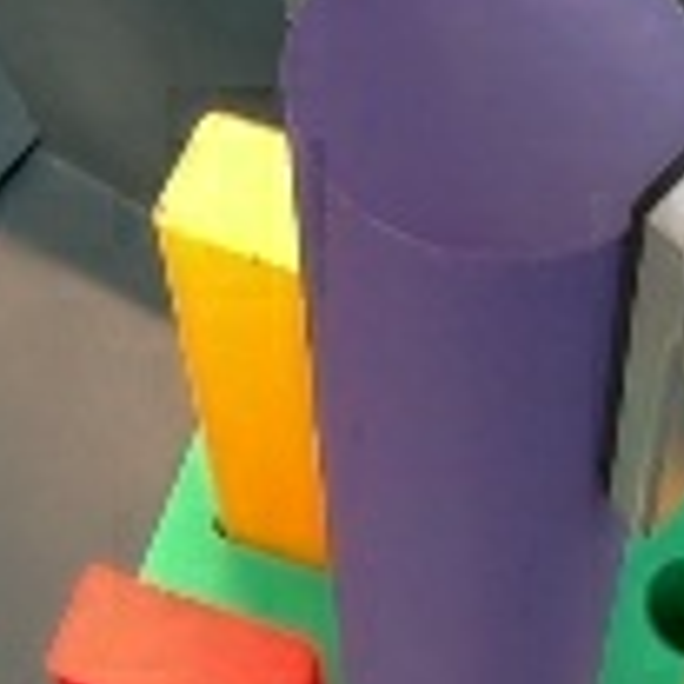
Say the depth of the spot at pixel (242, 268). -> Depth: 10.0in.
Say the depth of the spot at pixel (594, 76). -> Depth: 5.0in.
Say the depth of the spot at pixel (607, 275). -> Depth: 4.5in.
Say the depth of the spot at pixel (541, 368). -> Depth: 4.8in.
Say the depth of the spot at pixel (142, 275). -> Depth: 18.1in.
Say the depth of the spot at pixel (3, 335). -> Depth: 17.6in.
